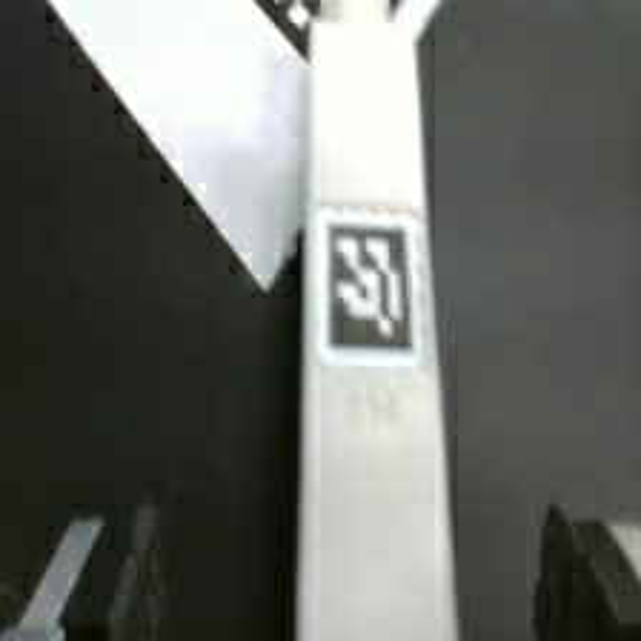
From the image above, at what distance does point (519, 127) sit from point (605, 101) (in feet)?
0.125

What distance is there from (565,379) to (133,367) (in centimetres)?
13.1

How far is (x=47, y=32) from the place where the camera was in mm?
166

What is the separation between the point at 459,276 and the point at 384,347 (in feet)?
0.179

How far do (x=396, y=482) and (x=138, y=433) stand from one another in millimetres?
74

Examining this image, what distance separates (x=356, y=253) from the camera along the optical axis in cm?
11.2

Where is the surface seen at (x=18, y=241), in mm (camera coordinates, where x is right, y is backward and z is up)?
(-95, -141, 13)

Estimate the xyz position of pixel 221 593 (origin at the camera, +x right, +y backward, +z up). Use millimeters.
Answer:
(-26, -116, -40)

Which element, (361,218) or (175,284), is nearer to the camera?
(361,218)

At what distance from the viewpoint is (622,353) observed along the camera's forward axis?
0.476 feet

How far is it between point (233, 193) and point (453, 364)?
7.8 centimetres

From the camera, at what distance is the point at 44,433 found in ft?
0.409

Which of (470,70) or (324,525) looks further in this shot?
(470,70)

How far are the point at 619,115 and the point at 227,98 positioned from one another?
15.0cm

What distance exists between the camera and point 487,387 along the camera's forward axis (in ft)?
0.453

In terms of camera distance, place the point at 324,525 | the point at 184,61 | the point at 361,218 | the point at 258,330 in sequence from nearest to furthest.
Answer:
1. the point at 324,525
2. the point at 361,218
3. the point at 258,330
4. the point at 184,61

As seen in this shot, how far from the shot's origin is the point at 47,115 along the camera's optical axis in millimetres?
155

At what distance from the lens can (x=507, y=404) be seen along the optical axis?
0.137 m

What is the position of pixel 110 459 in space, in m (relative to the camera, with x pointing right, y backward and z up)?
(-0.059, -0.124, -0.022)

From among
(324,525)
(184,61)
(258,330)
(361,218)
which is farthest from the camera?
(184,61)

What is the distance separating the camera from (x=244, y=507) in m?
0.123

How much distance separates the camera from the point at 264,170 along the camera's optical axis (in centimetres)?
15.5

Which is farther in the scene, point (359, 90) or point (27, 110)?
point (27, 110)
